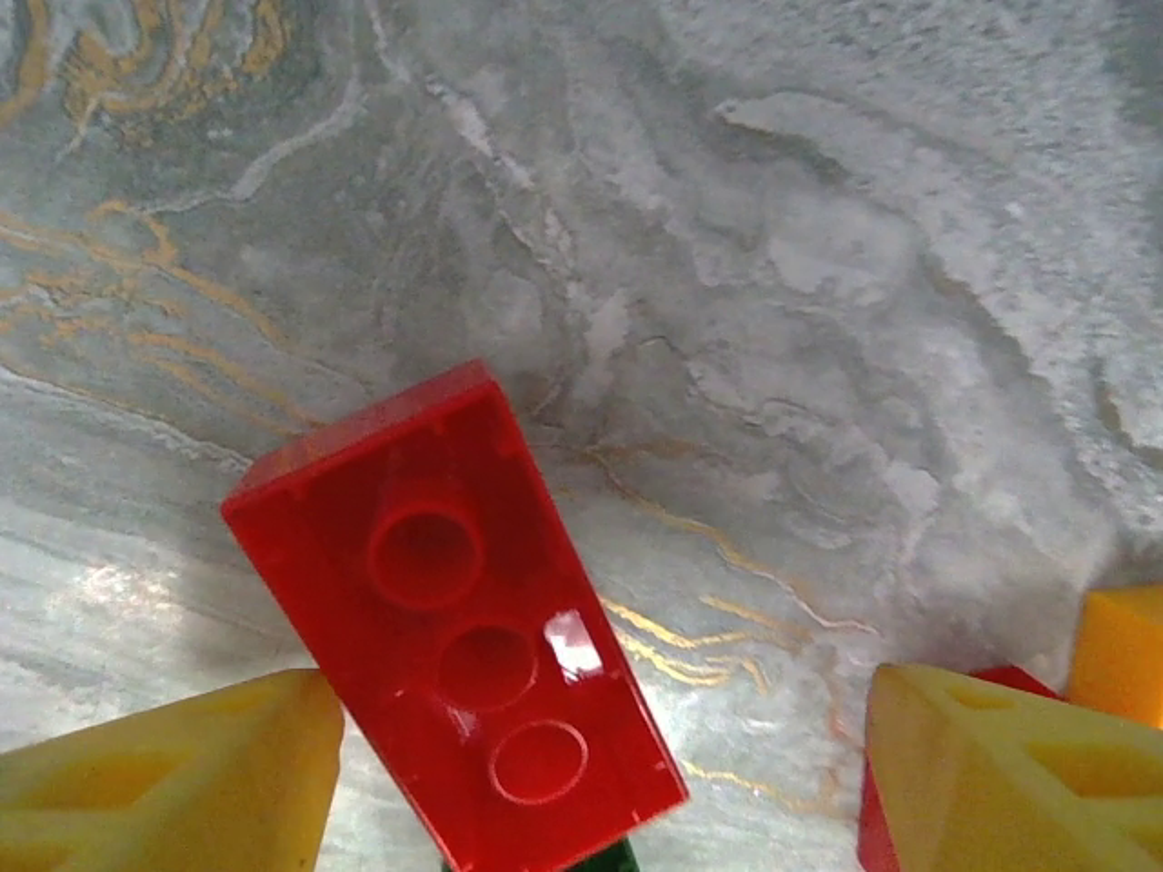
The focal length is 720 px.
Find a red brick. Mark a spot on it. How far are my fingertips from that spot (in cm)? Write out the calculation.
Where the fingertips would meet: pixel (600, 705), depth ≈ 9.3 cm
Red brick: pixel (455, 636), depth ≈ 8.5 cm
Ahead = object depth − fingertip depth = 8.5 − 9.3 = -0.8 cm
Right of the fingertips ≈ -1.7 cm
Down from the fingertips ≈ -1.1 cm
Distance = √(ahead² + right² + down²) = √((-0.8)² + (-1.7)² + (-1.1)²) = 2.2 cm
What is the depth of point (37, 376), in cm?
8.6
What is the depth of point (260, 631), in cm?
10.0
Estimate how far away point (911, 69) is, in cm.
10.2
